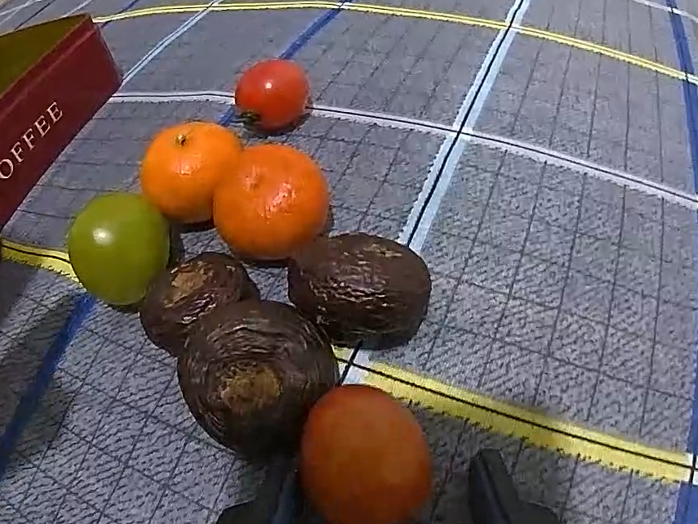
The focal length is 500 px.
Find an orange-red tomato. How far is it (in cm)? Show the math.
Position in the image: (364, 456)
Endpoints: (299, 459), (431, 459)
Apparent span = 431 - 299 = 132 px
Physical span ≈ 2.9 cm
Distance from the camera = focal length × physical span / apparent span = 500 × 2.9 / 132 = 11.0 cm
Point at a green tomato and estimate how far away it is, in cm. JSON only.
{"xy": [118, 246], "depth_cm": 13.7}
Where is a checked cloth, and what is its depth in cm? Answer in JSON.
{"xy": [633, 188], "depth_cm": 17.1}
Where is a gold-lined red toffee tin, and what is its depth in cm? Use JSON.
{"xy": [12, 140], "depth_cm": 18.0}
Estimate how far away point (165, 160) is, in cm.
15.3
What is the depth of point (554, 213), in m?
0.166
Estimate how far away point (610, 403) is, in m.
0.132
